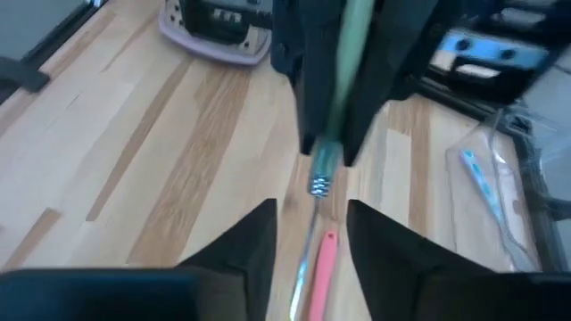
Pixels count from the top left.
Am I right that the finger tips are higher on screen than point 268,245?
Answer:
yes
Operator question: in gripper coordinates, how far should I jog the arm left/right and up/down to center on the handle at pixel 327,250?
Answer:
3.6 cm right and 15.6 cm down
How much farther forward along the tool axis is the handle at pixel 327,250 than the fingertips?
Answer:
~18.4 cm
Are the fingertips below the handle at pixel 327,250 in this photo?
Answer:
no
